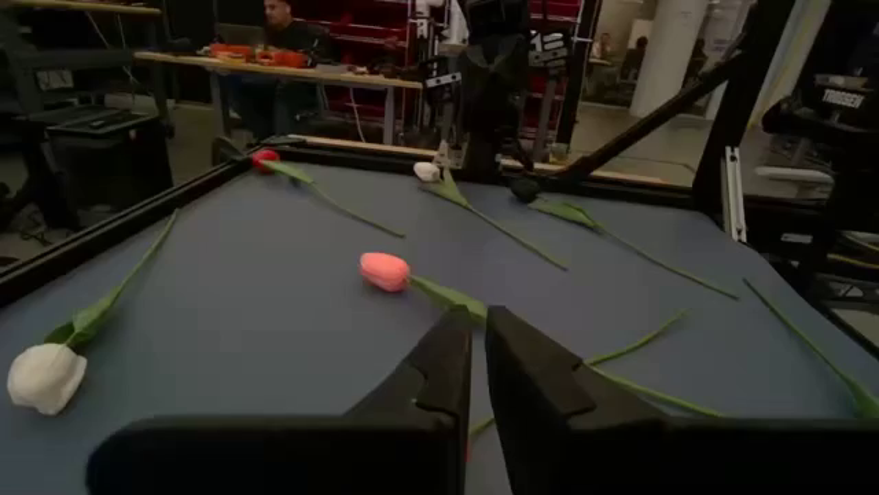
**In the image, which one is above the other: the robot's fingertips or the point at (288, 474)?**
In the image, the robot's fingertips are above the point at (288, 474).

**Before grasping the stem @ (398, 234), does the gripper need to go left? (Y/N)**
Y

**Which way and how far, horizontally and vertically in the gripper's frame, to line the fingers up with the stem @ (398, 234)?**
It's 6.3 centimeters to the left and 10.6 centimeters down in the gripper's frame.

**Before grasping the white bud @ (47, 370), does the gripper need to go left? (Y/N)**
Y

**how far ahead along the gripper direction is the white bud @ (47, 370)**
Approximately 11.8 centimeters.

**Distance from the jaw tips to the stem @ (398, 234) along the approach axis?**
I'd say 40.7 centimeters.

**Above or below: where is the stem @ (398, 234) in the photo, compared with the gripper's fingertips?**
The stem @ (398, 234) appears above the gripper's fingertips in the photo.

